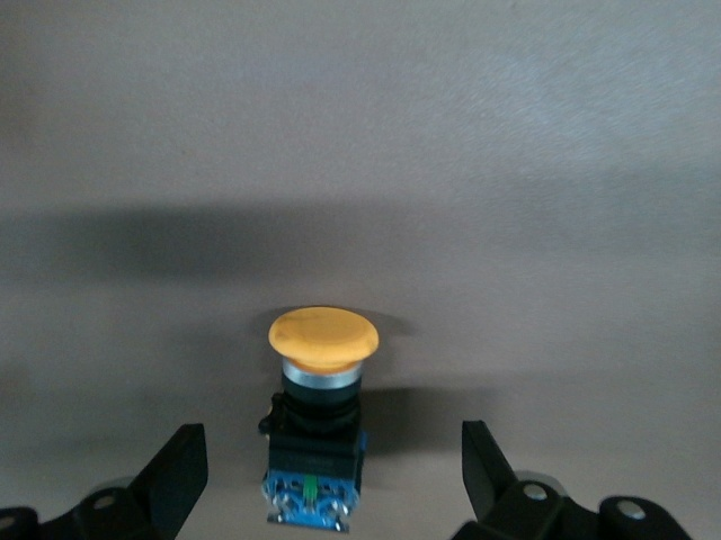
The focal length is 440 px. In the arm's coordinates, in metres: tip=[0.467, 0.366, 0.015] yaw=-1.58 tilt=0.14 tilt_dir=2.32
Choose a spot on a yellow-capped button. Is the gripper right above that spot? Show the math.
Yellow-capped button: at (318, 414)
Going straight down, the gripper lands at: (334, 430)
Gap right in the picture ≈ -0.004 m
Gap up in the picture ≈ 0.011 m
Picture right, in the arm's axes = (cos(yaw), sin(yaw)) = (cos(-1.58), sin(-1.58)) = (-0.009, -1.000)
Picture up, in the arm's axes = (-sin(yaw), cos(yaw)) = (1.000, -0.009)
Move = gap right × picture right + gap up × picture up = -0.004 × (-0.009, -1.000) + 0.011 × (1.000, -0.009) = (0.011, 0.004) m
Target = tip + move = (0.467, 0.366) + (0.011, 0.004) = (0.478, 0.370) m
Distance to move = √(0.011² + 0.004²) = 0.012 m
Lined up (within 0.02 m)? 0.012 < 0.02, so yes
